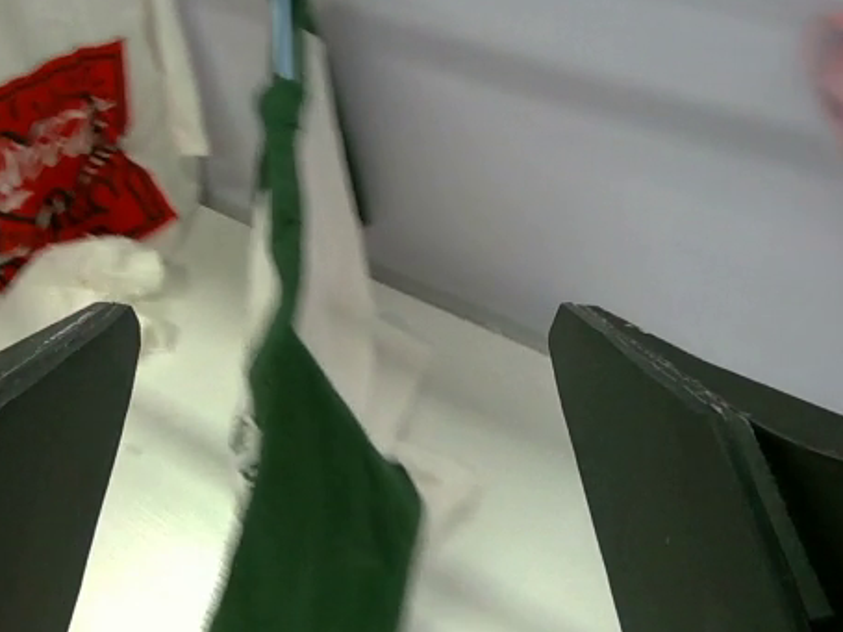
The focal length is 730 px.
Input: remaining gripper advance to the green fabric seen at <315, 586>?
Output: 1.1 inches
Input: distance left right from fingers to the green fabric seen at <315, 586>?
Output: 0.5 inches left
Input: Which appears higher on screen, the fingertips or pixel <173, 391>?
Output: the fingertips
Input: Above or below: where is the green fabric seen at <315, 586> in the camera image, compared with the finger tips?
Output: below
